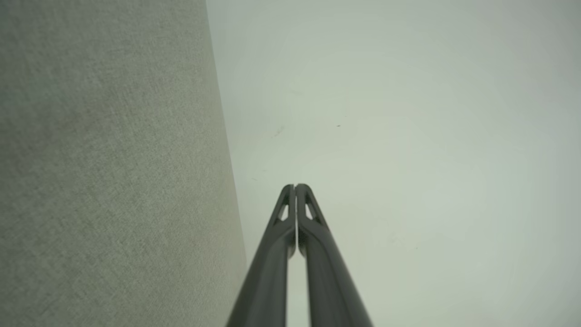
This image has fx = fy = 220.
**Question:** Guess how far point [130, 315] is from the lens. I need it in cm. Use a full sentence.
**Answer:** Point [130, 315] has a depth from the camera of 15.5 cm.

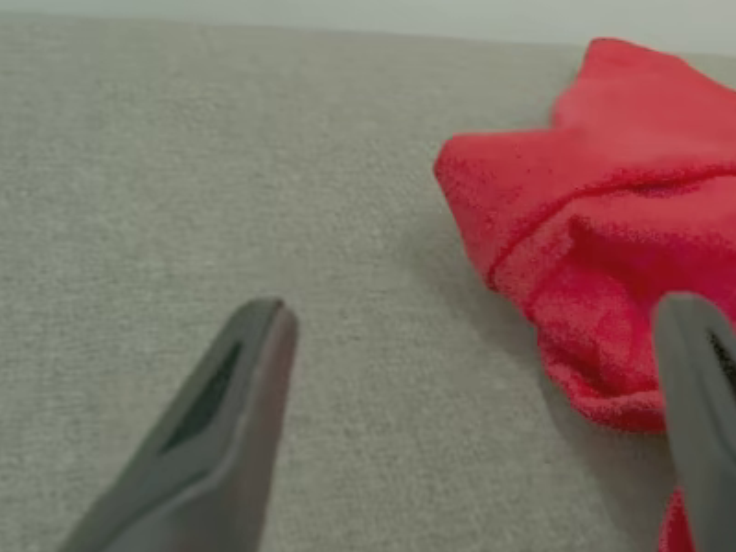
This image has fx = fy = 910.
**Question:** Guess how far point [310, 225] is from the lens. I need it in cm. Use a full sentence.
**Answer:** Point [310, 225] has a depth from the camera of 26.4 cm.

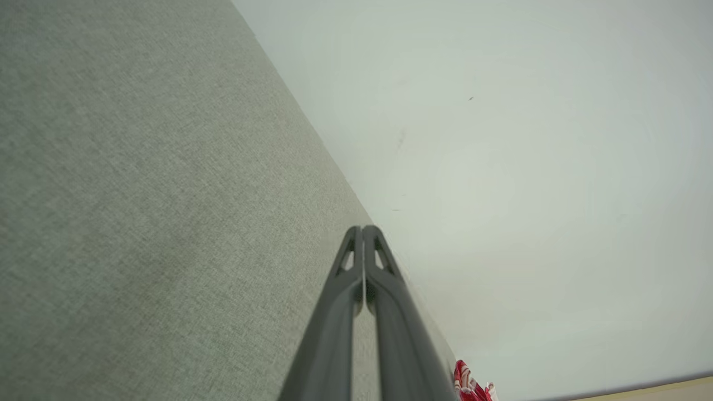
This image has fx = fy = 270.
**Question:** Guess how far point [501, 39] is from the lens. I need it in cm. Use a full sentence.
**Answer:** Point [501, 39] has a depth from the camera of 46.7 cm.

